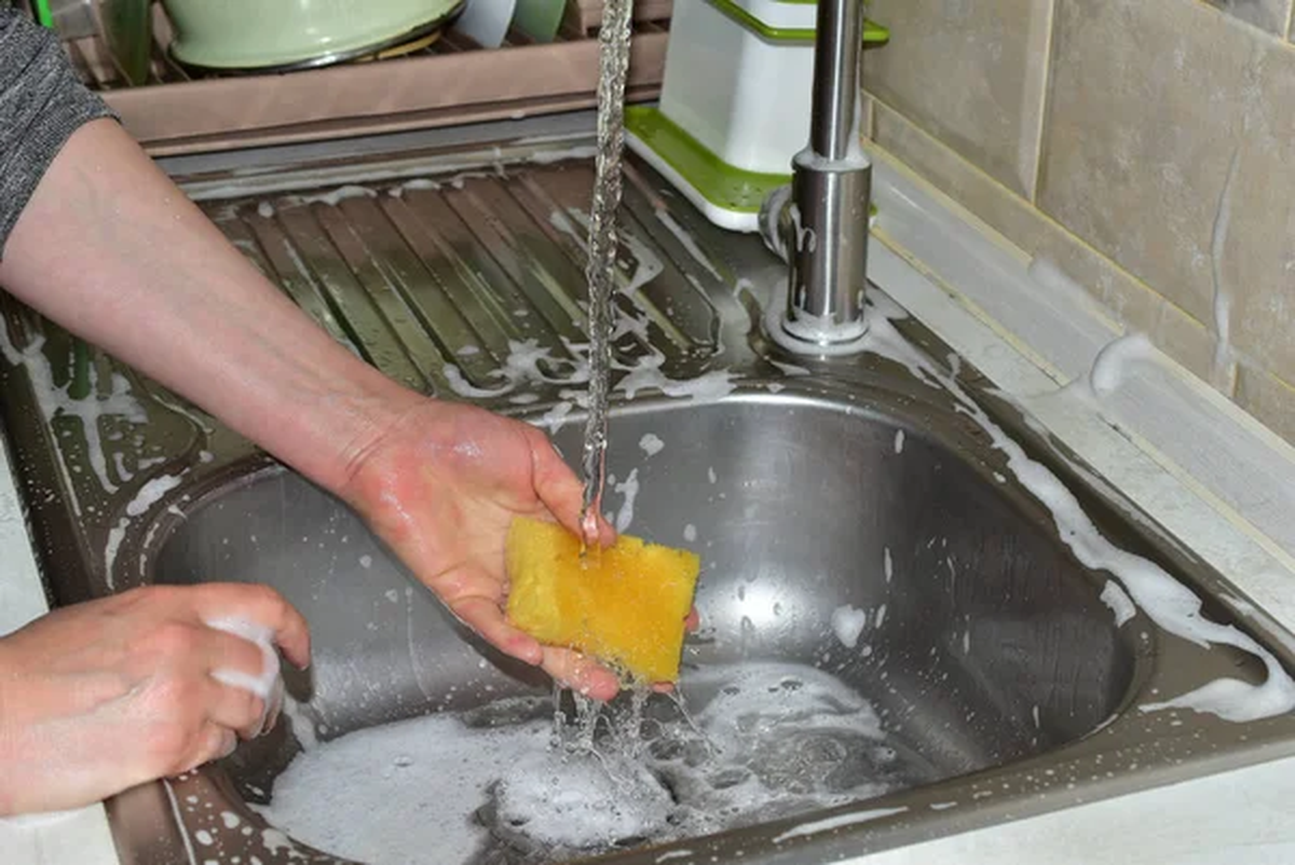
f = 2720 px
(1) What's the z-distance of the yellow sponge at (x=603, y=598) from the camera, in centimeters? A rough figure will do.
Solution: 123cm
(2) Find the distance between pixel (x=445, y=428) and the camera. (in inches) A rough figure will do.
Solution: 50in
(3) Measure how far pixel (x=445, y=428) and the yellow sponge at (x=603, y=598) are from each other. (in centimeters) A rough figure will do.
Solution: 11cm
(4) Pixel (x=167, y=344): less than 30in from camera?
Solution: no
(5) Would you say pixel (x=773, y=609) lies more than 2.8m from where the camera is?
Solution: no
